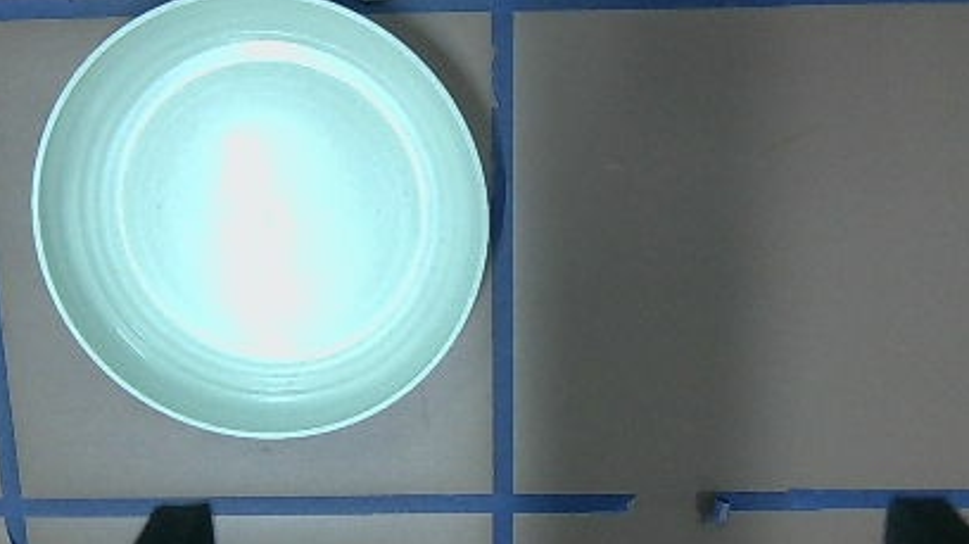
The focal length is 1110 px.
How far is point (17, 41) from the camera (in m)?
0.481
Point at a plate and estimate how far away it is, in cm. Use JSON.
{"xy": [262, 219], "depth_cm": 49.3}
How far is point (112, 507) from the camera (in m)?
0.535
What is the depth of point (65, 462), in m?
0.529
